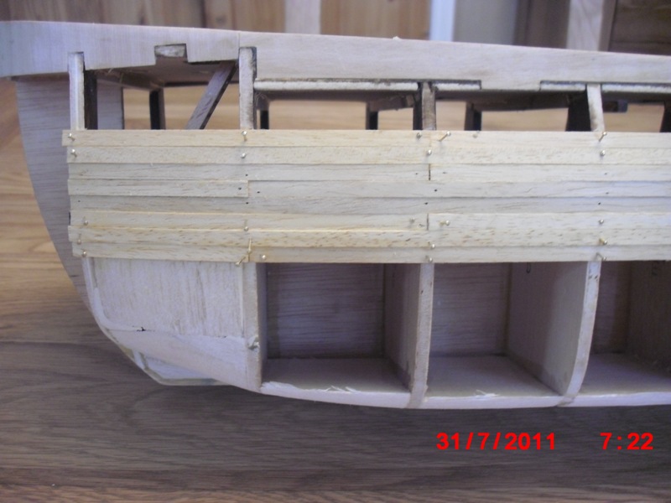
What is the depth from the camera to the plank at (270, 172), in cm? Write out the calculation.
Edges: (70, 172), (428, 172)
Real span across the line of sight ≈ 12.9 cm
Apparent span = 428 - 70 = 358 px
Focal length ≈ 740 px
Depth = focal length * real span / apparent span = 740 * 12.9 / 358 = 26.7 cm
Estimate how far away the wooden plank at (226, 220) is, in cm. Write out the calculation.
Edges: (69, 217), (428, 224)
Real span across the line of sight ≈ 13.0 cm
Apparent span = sqrt((428 - 69)^2 + (224 - 217)^2) = 359 px
Depth = focal length * real span / apparent span = 740 * 13.0 / 359 = 26.8 cm
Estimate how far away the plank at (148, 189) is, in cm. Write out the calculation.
Edges: (68, 188), (249, 189)
Real span across the line of sight ≈ 6.6 cm
Apparent span = sqrt((249 - 68)^2 + (189 - 188)^2) = 181 px
Depth = focal length * real span / apparent span = 740 * 6.6 / 181 = 27.0 cm
